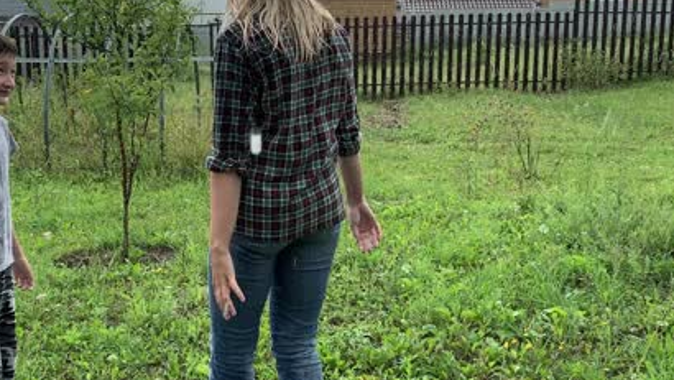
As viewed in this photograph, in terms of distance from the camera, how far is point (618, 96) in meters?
14.1

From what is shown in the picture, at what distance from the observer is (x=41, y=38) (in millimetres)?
12134

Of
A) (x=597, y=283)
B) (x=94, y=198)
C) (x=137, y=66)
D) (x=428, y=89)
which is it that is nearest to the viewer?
(x=597, y=283)

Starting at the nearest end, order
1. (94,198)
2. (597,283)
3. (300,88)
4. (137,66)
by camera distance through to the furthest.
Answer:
1. (300,88)
2. (597,283)
3. (137,66)
4. (94,198)

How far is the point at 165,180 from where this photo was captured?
7.56 metres

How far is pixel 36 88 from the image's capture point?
10671 mm

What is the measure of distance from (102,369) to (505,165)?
554 cm

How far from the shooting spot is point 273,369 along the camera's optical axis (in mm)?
3448

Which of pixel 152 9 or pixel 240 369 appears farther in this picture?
pixel 152 9

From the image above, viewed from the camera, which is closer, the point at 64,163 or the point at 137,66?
the point at 137,66

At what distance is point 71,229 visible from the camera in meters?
5.89

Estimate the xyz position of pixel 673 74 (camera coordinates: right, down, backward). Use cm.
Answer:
(661, -228, -1597)

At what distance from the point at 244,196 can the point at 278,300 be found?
379 millimetres

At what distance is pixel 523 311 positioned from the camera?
395 cm

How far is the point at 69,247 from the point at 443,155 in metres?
4.84

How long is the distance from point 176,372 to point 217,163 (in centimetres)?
168

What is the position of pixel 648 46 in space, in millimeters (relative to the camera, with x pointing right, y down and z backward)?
(6174, -2851, -16061)

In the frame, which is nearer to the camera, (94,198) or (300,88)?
(300,88)

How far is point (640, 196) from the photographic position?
228 inches

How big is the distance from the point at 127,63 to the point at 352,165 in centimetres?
310

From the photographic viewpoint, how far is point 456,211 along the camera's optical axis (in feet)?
19.9

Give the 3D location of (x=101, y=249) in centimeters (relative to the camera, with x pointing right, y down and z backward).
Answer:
(-166, 42, -543)

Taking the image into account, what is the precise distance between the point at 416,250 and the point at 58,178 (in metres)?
4.24
